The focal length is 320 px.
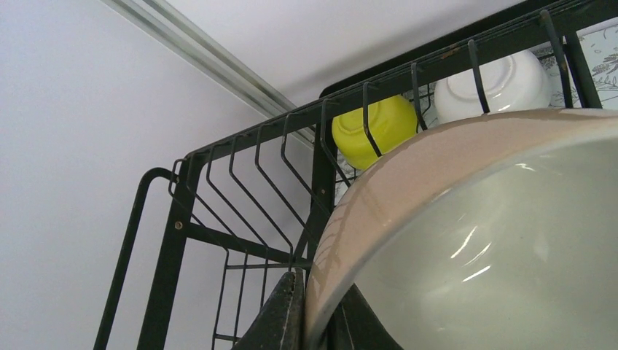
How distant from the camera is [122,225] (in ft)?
0.953

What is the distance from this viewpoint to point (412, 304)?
12.9 cm

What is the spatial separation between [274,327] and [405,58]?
1.284 ft

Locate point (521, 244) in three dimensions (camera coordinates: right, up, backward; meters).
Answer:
(0.081, -0.027, -0.120)

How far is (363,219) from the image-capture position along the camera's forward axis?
73mm

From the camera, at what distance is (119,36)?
0.317m

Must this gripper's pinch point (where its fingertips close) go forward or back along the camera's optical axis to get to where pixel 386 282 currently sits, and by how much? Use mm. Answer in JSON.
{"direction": "forward", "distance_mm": 35}

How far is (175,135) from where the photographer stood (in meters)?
0.350

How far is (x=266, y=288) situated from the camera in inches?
16.25

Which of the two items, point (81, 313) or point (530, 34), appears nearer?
point (530, 34)

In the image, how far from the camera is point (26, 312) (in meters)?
0.229

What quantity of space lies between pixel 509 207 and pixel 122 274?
20.6 cm

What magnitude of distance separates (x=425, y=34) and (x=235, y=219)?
315 millimetres

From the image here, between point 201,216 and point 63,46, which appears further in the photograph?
point 201,216

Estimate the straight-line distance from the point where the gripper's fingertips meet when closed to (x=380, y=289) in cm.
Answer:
4.6

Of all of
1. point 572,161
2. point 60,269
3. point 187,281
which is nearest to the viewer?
point 572,161

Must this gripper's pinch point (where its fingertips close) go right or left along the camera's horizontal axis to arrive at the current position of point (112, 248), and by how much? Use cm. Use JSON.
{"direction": "left", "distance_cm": 17.9}

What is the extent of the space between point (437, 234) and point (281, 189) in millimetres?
367

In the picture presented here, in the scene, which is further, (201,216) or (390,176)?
(201,216)

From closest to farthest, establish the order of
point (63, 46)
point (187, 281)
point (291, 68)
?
point (63, 46) < point (187, 281) < point (291, 68)

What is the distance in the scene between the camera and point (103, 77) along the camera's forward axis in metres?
0.298

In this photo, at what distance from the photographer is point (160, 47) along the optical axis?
351 millimetres

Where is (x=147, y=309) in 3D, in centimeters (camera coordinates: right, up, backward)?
(-10.4, -8.6, -20.0)

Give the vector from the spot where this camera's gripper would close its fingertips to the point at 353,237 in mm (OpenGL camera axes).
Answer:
(8, 20, 23)

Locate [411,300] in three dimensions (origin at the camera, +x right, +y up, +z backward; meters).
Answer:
(0.042, -0.052, -0.129)

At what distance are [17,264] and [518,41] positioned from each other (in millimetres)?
334

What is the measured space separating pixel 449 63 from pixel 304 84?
0.341 meters
